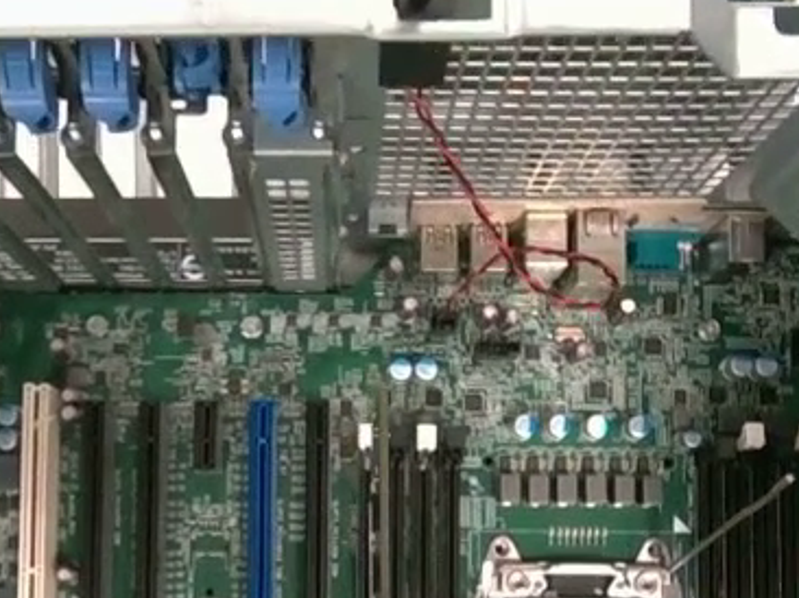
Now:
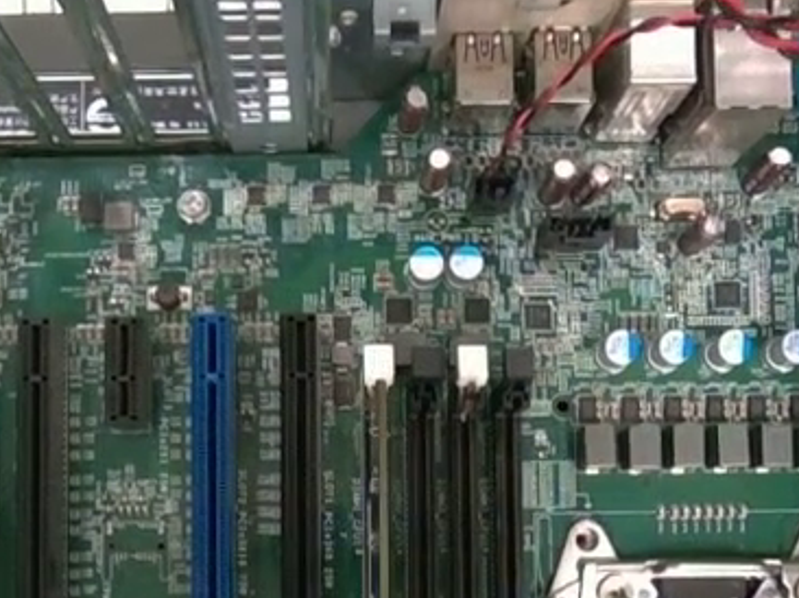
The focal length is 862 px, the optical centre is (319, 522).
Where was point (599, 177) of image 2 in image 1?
[512, 317]
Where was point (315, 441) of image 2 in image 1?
[327, 481]
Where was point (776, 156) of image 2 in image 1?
[625, 305]
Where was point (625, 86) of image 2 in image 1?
[527, 261]
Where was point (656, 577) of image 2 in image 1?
[545, 573]
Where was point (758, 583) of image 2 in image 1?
[612, 579]
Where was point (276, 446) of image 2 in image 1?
[302, 484]
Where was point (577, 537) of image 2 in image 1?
[496, 547]
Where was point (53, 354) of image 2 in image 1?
[161, 424]
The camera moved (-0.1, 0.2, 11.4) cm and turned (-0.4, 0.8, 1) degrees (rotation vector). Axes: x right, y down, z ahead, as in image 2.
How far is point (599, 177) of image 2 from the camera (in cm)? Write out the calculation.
In image 1: (512, 317)
Lens distortion: small
Corrected for the turn = (512, 317) rotated by (0.4, -0.8, -1) degrees = (496, 308)
Shift in y = 308 − 177 = 131 px
Pixels from centre = 308 − 522 = -214 px
Depth = (focal length × move down − pixels from centre × move ahead) / shift = (862 × 0.2 − (-214) × 11.4) / 131 = (172.4 − (-2439.6)) / 131 = 2612 / 131 = 19.9 cm
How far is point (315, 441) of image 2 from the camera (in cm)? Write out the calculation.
In image 1: (327, 481)
Lens distortion: small
Corrected for the turn = (327, 481) rotated by (0.4, -0.8, -1) degrees = (314, 475)
Shift in y = 475 − 441 = 34 px
Pixels from centre = 475 − 522 = -47 px
Depth = (focal length × move down − pixels from centre × move ahead) / shift = (862 × 0.2 − (-47) × 11.4) / 34 = (172.4 − (-535.8)) / 34 = 708.2 / 34 = 20.8 cm
